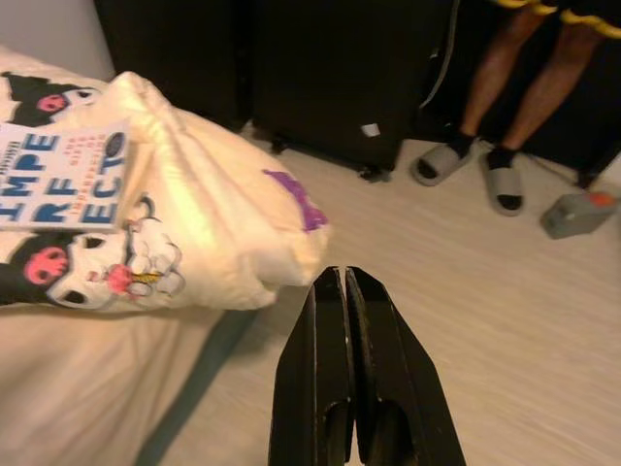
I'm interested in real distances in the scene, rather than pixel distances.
Q: Between the spot at pixel (294, 235) and the spot at pixel (133, 101), how far is it? Roughly is fine.
A: 27 cm.
Q: which one is more distant the spot at pixel (133, 101) or the spot at pixel (29, 100)
A: The spot at pixel (29, 100).
Q: In this image, which is closer: the spot at pixel (342, 383) or the spot at pixel (294, 235)?
A: The spot at pixel (342, 383).
Q: Say the depth of the spot at pixel (141, 264). Roughly is fine.
A: 40 cm.
Q: Roughly how far is the spot at pixel (141, 264) from the spot at pixel (433, 49) in the actual scene? Roughly is fine.
A: 77 cm.
